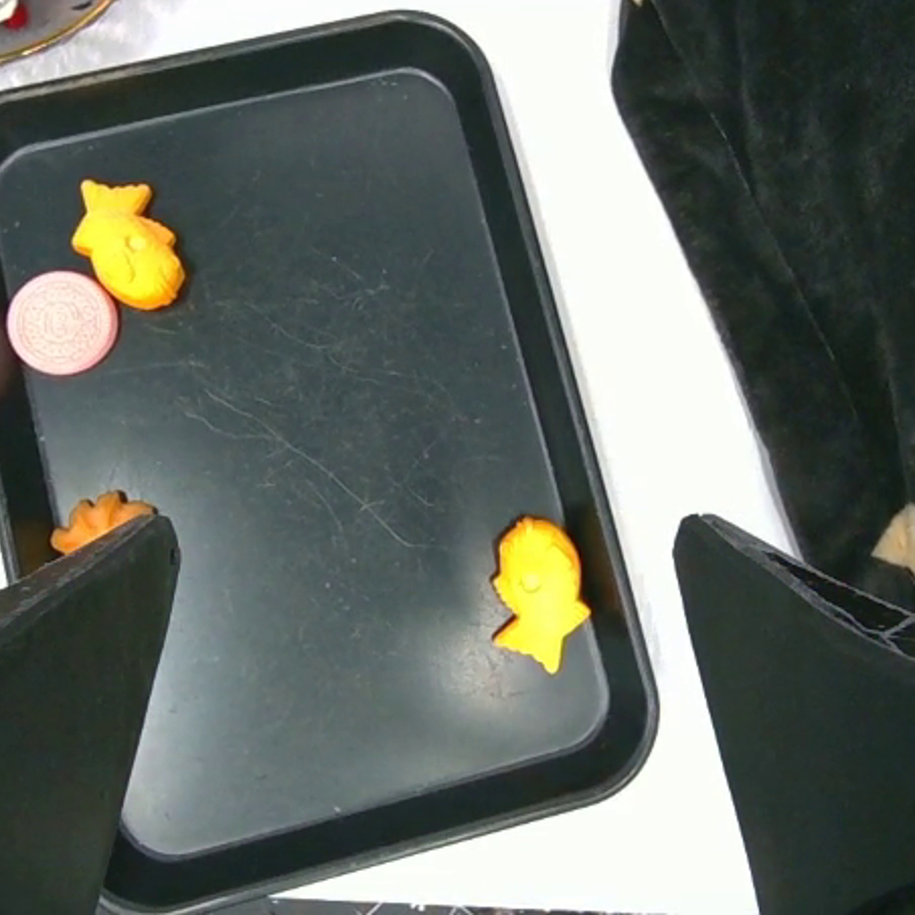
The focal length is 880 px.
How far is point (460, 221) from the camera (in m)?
0.39
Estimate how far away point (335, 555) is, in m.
0.37
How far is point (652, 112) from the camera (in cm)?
38.9
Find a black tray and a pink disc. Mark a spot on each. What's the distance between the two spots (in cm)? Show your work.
Black tray: at (333, 409), depth ≈ 38.1 cm
Pink disc: at (63, 322), depth ≈ 37.2 cm
Difference across the image ≈ 12.0 cm
Depth difference = 38.1 - 37.2 = 0.9 cm
Distance = √(difference across the image² + depth difference²) = √(12.0² + 0.9²) = 12.0 cm
